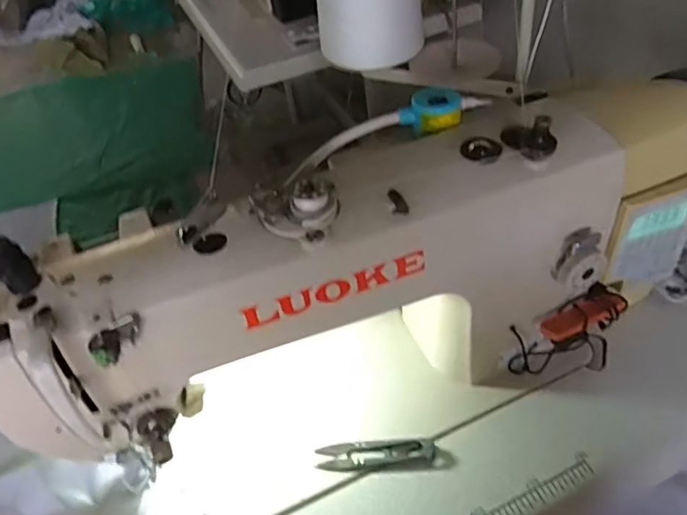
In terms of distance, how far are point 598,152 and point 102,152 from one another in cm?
234.7

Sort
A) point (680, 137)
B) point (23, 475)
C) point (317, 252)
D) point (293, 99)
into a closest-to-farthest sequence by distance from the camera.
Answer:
point (317, 252) < point (680, 137) < point (23, 475) < point (293, 99)

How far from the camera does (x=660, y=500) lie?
0.602m

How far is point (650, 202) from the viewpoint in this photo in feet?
1.409

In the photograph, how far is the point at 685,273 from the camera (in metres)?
0.602

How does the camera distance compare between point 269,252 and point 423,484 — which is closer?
point 269,252

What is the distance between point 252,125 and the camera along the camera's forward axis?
2.520 metres

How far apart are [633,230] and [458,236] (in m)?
0.169

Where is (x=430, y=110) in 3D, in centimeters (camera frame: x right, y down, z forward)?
(7.1, -11.9, 44.8)

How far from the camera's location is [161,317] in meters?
0.342

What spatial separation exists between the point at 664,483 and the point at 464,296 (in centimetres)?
39.0

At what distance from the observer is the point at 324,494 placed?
0.461 metres

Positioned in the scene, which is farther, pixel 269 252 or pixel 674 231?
pixel 674 231

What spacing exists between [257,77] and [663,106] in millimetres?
775

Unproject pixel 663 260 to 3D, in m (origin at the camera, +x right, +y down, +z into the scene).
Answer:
(0.288, 0.002, 0.485)

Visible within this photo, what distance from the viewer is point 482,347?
1.609ft

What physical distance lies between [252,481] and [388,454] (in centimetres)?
11.8

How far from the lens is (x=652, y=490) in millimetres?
612

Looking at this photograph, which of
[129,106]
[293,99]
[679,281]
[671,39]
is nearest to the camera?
[679,281]

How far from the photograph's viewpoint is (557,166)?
1.266 ft

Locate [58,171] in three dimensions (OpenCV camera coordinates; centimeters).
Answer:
(-112.9, -34.3, 231.5)

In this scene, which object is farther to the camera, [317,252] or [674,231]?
[674,231]

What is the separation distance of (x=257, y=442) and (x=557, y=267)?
0.307m
